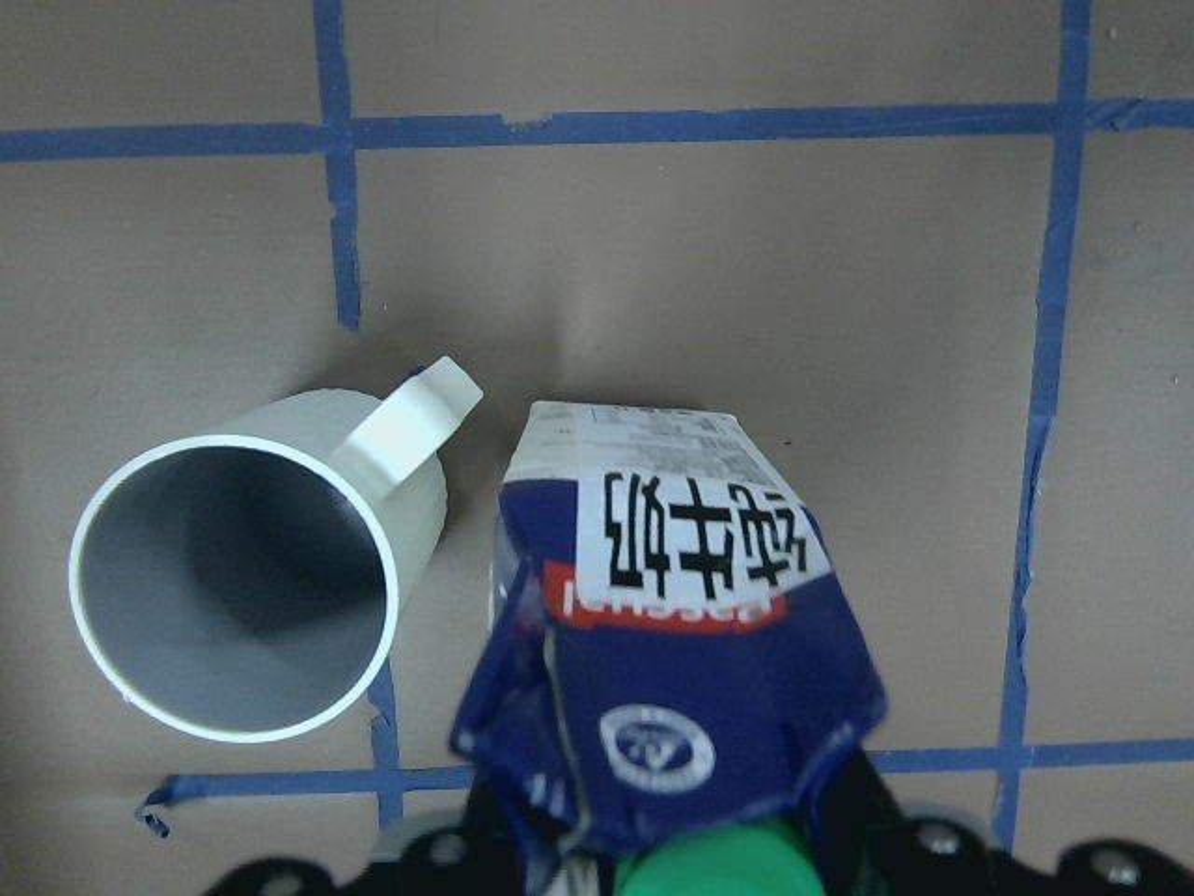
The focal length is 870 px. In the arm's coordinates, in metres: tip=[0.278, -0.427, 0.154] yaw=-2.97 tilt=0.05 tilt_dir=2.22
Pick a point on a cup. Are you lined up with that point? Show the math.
Cup: at (250, 555)
Where the gripper would land: (664, 760)
Offset right in the picture ≈ -0.132 m
Offset up in the picture ≈ 0.002 m
Picture right, in the arm's axes = (cos(yaw), sin(yaw)) = (cos(-2.97), sin(-2.97)) = (-0.985, -0.171)
Picture up, in the arm's axes = (-sin(yaw), cos(yaw)) = (0.171, -0.985)
Move = offset right * picture right + offset up * picture up = -0.132 * (-0.985, -0.171) + 0.002 * (0.171, -0.985) = (0.130, 0.021) m
Goal = tip + move = (0.278, -0.427) + (0.130, 0.021) = (0.408, -0.406) m
Distance to move = sqrt(0.130^2 + 0.021^2) = 0.132 m
Lined up (within 0.02 m)? 0.132 >= 0.02, so no
